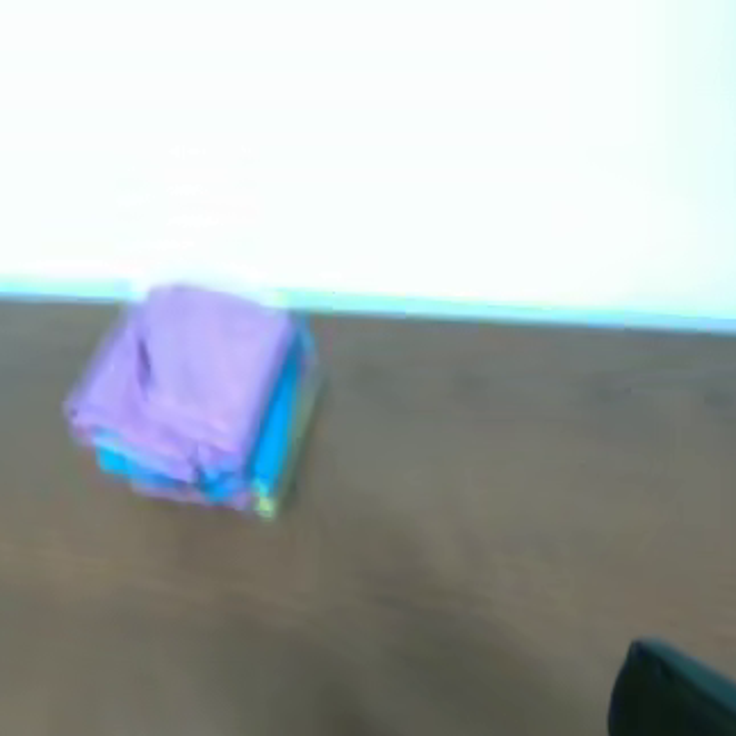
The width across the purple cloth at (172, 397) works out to 116 mm.
